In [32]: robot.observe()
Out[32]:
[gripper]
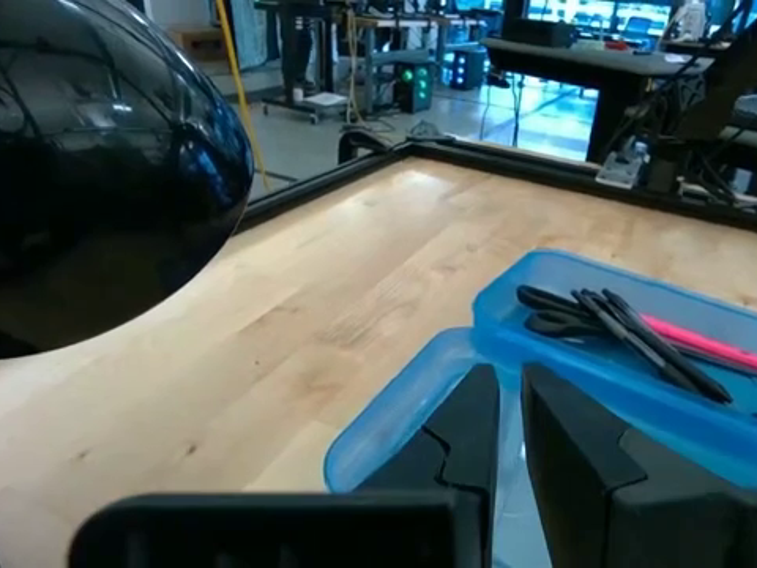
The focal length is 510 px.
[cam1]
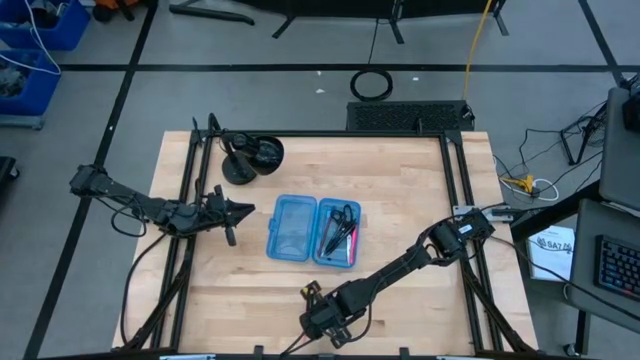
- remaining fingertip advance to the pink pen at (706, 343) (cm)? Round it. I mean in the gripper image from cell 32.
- 25 centimeters
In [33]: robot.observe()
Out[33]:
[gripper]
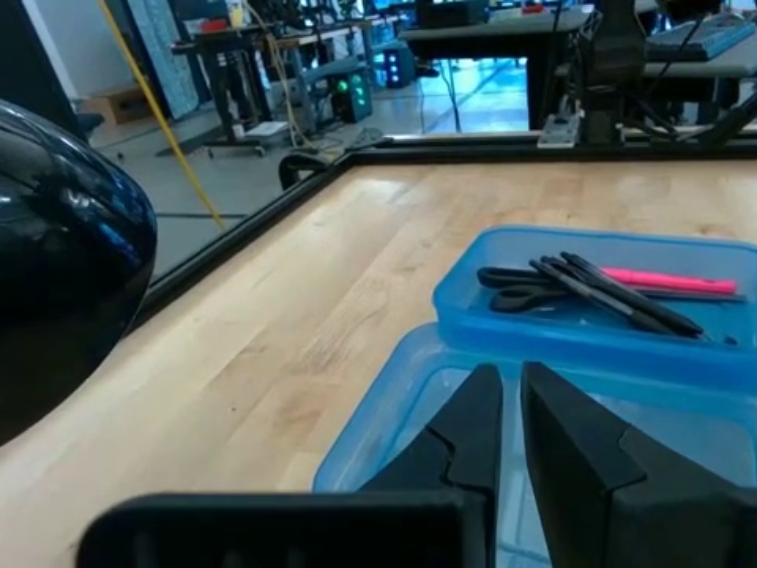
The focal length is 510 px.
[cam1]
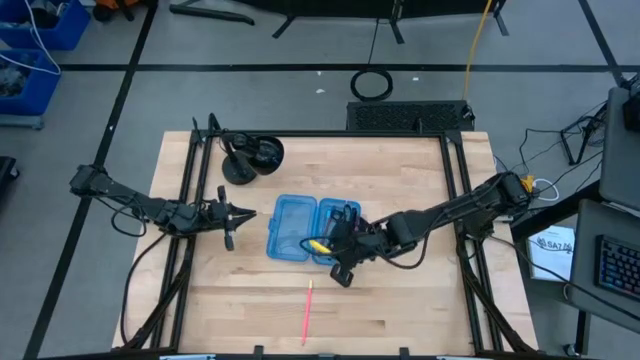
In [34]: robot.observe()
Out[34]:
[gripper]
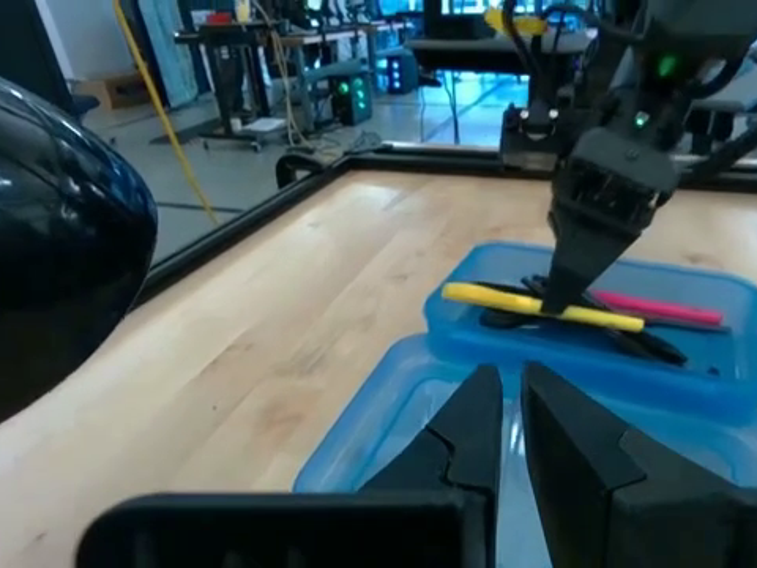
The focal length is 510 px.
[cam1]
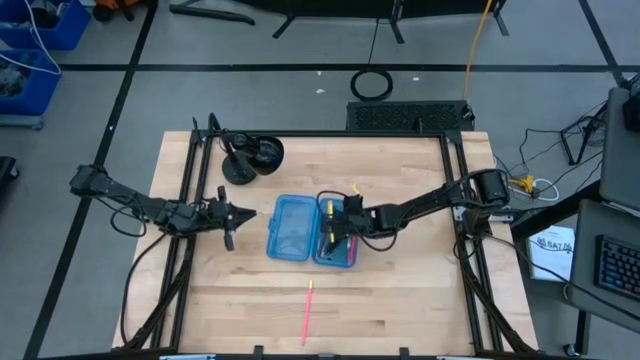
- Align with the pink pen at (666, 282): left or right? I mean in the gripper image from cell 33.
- right
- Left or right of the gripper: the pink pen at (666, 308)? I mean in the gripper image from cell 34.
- right
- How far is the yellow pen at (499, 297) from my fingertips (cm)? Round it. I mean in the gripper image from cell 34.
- 25 centimeters
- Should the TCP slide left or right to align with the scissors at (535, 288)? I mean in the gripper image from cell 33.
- right
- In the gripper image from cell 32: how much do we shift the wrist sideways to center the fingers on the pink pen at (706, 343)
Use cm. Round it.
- right: 18 centimeters
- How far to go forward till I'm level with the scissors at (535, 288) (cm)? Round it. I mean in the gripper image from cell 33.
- 27 centimeters
